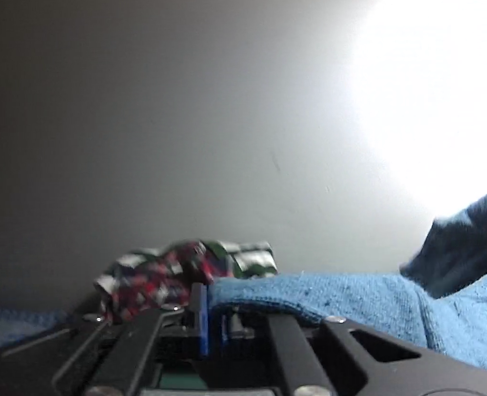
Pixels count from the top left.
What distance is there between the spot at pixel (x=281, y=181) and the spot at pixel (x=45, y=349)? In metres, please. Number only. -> 0.52
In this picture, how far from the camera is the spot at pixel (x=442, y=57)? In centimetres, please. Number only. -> 48
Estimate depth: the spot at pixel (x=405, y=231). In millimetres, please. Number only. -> 571
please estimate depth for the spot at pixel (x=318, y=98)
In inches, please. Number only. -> 21
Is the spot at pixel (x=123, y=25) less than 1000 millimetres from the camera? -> Yes
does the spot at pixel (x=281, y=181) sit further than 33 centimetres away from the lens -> Yes
